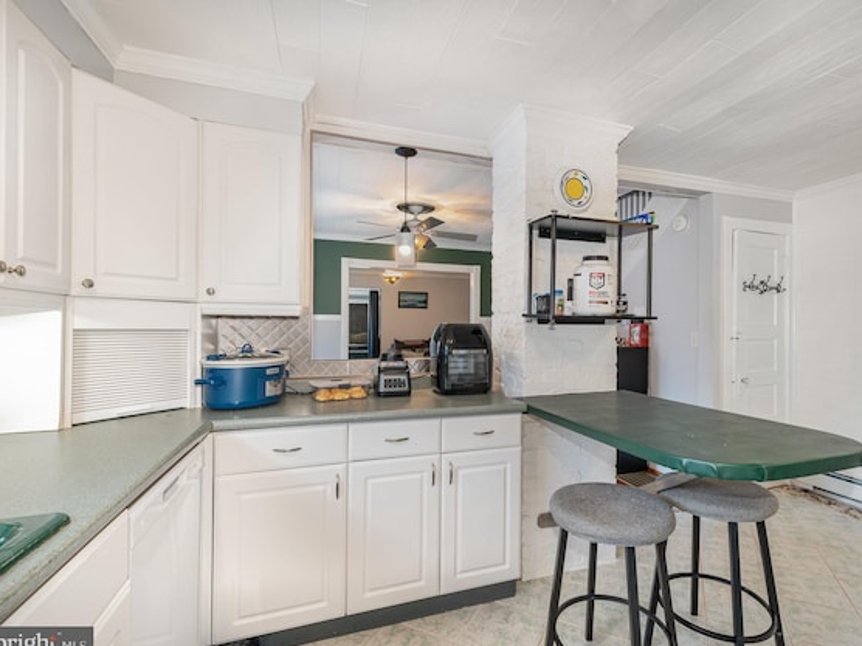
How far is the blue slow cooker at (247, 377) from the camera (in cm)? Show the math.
Edge pixels: (194, 383), (287, 369)
Real size ≈ 39.1 cm
Size in pixels = √((287 - 194)² + (383 - 369)²) = 94 px
Focal length ≈ 440 px
Distance = focal length × real size / size in pixels = 440 × 39.1 / 94 = 183.0 cm
